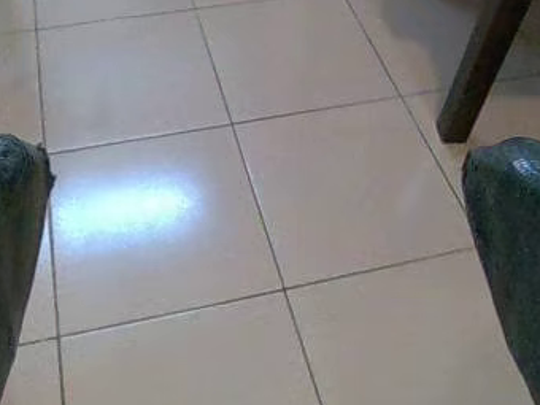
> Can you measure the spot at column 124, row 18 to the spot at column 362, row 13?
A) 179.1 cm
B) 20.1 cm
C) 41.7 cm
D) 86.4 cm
C
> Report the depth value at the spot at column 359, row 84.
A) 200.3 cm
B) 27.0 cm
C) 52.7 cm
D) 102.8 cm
D
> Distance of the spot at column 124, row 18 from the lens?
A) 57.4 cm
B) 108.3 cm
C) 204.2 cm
B
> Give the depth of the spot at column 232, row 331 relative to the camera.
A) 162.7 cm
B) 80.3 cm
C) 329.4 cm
B
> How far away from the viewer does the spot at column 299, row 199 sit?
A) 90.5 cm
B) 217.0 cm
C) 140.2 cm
A
